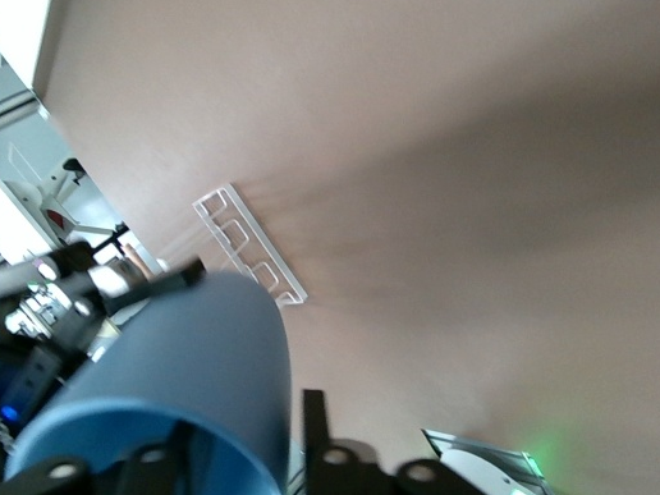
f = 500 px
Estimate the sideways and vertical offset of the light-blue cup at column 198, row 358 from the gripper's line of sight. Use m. 0.017 to the left, then 0.026 up
